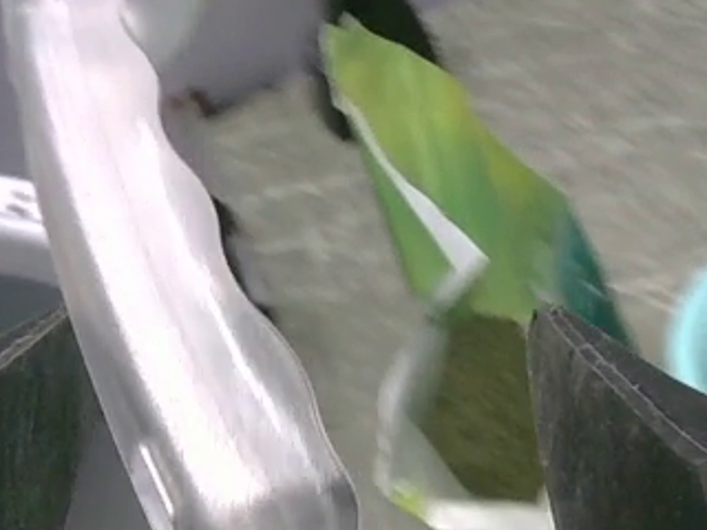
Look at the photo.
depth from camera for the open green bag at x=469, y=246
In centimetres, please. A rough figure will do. 31 cm.
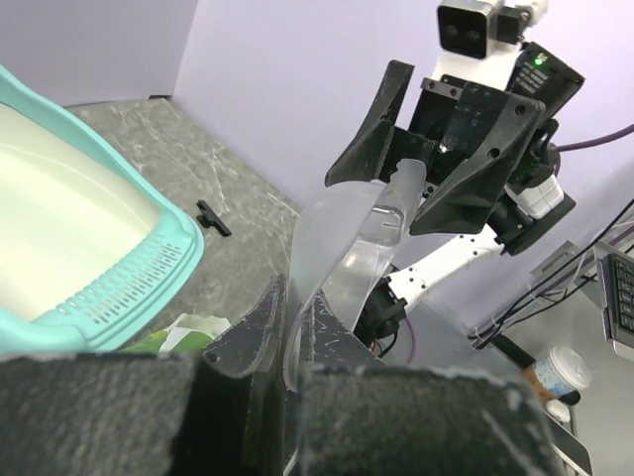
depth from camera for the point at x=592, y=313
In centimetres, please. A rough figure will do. 85 cm.
